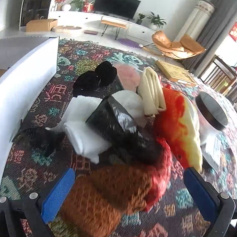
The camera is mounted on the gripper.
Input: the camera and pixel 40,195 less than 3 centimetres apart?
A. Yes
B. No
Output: B. No
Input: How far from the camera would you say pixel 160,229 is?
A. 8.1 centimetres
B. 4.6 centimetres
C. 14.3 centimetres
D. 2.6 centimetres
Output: C. 14.3 centimetres
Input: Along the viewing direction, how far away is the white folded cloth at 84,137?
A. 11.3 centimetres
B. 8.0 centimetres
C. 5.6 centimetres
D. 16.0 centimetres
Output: D. 16.0 centimetres
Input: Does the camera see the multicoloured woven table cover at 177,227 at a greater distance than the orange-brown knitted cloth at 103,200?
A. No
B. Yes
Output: B. Yes
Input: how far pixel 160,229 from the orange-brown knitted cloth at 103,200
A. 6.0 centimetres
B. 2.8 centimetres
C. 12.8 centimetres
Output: C. 12.8 centimetres
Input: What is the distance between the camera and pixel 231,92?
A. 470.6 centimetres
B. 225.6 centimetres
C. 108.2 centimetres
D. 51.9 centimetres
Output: B. 225.6 centimetres
